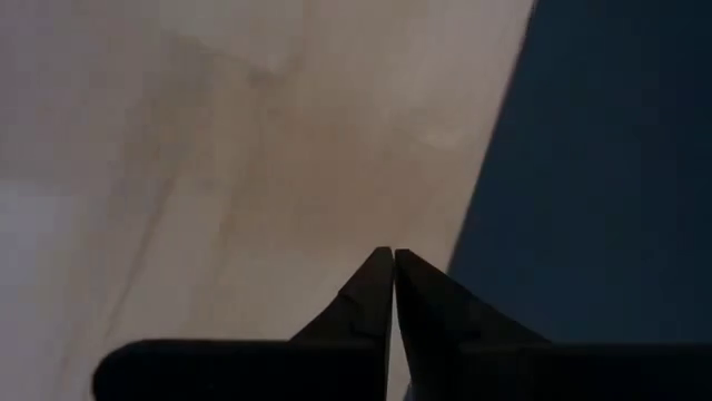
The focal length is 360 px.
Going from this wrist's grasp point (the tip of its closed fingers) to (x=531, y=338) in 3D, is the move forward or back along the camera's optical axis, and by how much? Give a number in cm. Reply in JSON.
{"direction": "back", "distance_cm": 5.1}

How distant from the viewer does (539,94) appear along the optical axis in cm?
13.4

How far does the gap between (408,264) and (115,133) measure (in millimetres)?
116

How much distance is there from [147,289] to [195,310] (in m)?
0.020

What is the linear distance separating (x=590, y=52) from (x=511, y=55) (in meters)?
0.030

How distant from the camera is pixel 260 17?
125mm

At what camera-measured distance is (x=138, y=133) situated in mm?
130

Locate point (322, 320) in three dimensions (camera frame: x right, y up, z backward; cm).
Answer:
(-0.7, -2.0, -6.4)

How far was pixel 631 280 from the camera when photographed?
149mm

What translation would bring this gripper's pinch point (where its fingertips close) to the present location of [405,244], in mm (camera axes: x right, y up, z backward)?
(8, 3, -32)

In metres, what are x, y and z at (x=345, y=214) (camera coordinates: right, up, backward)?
(-0.005, -0.004, -0.139)

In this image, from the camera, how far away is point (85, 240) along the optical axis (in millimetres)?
137

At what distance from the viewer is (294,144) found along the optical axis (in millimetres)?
133

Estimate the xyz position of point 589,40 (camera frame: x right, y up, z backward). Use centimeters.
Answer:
(8.4, 6.0, -13.1)

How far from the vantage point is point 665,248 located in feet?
0.481

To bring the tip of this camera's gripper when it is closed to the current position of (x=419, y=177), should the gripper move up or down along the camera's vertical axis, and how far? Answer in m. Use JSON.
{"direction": "up", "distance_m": 0.029}

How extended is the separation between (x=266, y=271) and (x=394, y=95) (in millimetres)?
83

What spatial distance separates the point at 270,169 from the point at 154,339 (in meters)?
0.088

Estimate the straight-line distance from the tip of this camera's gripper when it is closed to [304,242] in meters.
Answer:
0.044

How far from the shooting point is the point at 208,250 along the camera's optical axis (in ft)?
0.457

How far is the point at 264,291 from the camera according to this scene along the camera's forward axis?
0.143m

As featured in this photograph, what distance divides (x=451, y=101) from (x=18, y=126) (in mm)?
157
